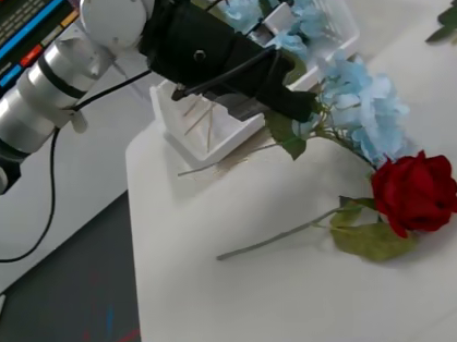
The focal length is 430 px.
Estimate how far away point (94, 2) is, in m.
0.43
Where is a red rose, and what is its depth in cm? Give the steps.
Location: (410, 193)
Endpoints: (406, 157), (426, 231)
Size in the image = sqrt((426 - 406)**2 + (231 - 157)**2) = 77 px
Physical size ~ 7.3 cm
Distance from the camera = focal length * physical size / size in the image = 430 * 7.3 / 77 = 40.8 cm
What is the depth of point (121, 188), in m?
2.88
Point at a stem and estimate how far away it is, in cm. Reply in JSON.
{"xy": [314, 222], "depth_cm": 52.4}
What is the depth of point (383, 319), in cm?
39.1
